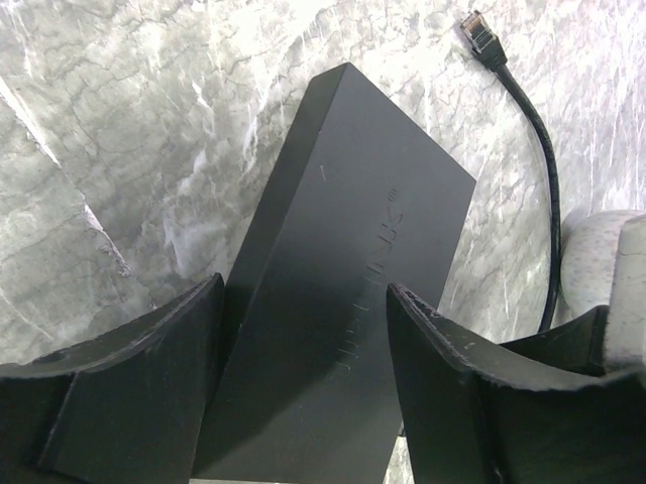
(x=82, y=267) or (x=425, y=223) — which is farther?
(x=425, y=223)

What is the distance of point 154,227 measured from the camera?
13.9 centimetres

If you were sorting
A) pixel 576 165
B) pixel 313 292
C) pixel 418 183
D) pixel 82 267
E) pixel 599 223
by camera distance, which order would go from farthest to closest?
1. pixel 576 165
2. pixel 599 223
3. pixel 418 183
4. pixel 313 292
5. pixel 82 267

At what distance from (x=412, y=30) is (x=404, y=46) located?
12 mm

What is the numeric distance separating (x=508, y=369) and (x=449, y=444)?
0.020 meters

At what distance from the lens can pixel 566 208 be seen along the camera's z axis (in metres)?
0.333

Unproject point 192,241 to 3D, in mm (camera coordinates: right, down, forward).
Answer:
(-48, -1, 147)

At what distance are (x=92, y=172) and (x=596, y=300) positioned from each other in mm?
330

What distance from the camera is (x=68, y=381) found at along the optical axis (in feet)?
0.193

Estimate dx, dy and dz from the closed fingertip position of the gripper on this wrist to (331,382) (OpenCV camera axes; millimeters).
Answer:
(10, 37, 7)

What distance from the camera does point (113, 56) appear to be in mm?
128

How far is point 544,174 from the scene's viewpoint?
0.304 metres

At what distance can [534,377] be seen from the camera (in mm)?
64

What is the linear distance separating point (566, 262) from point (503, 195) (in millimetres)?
92

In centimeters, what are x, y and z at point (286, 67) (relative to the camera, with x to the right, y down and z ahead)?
(-1.5, -7.5, 16.5)

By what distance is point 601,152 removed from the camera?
368mm

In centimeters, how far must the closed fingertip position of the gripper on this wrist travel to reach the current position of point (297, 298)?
0.6

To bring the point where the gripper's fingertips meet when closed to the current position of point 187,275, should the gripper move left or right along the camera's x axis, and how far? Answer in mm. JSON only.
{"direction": "left", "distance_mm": 44}

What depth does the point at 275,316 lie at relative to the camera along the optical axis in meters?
0.139

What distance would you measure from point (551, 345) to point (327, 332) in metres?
0.086

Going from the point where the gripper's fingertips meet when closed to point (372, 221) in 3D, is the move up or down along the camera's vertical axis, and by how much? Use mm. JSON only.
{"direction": "up", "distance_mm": 27}

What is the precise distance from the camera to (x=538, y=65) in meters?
0.289

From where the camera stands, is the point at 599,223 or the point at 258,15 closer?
the point at 258,15

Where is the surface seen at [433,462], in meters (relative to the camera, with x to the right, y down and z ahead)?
(0.026, 0.050, 0.089)

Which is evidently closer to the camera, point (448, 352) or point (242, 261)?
point (448, 352)

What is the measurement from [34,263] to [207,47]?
0.310 feet

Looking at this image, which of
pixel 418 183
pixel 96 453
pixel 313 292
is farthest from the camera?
pixel 418 183
